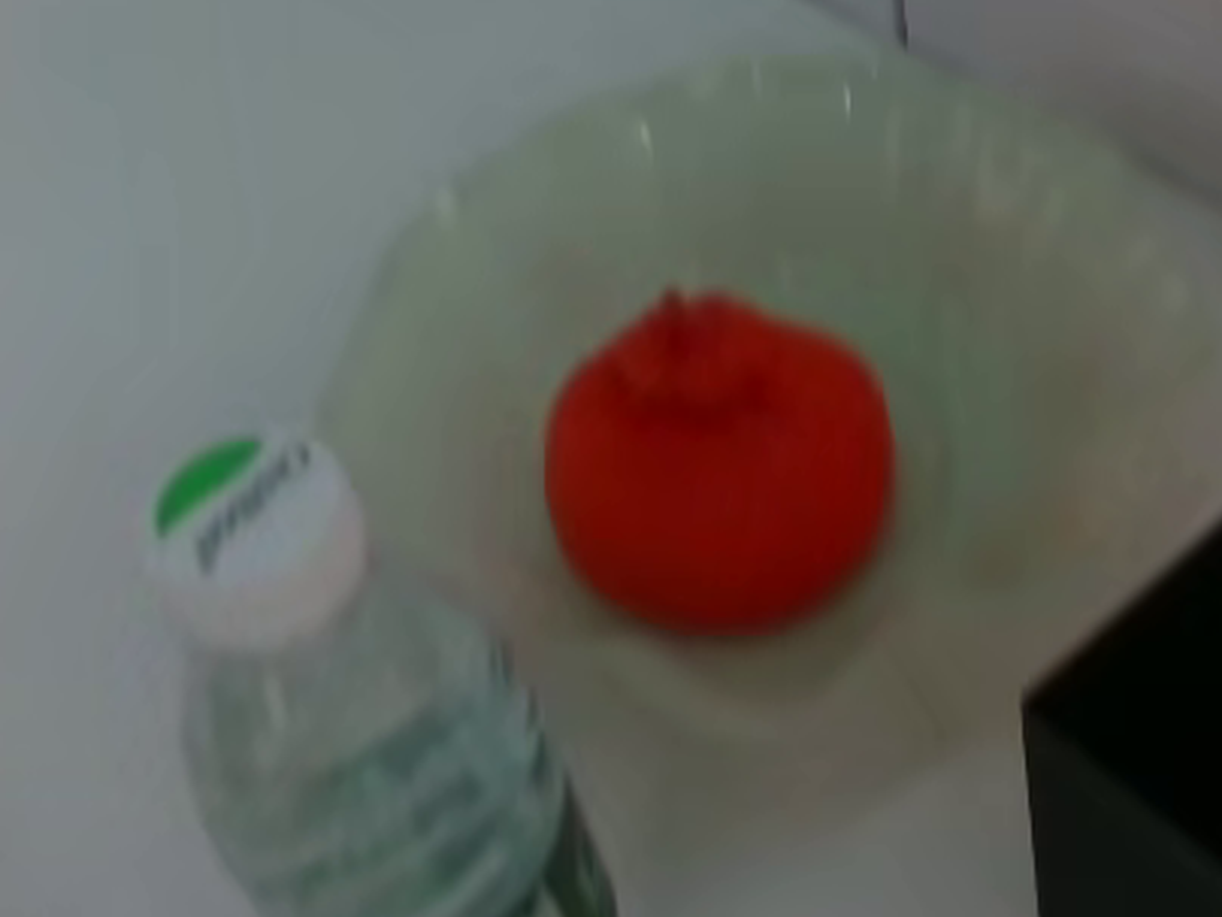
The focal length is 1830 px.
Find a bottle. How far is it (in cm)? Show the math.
Pixel: (376, 776)
Opposite edges: (193, 783), (497, 648)
Size in pixels = sqrt((497 - 193)^2 + (783 - 648)^2) = 333 px
Physical size ≈ 5.2 cm
Distance = focal length * physical size / size in pixels = 1830 * 5.2 / 333 = 28.6 cm
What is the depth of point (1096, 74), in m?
0.547
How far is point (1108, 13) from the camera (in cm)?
52.6
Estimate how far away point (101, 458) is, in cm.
52.7
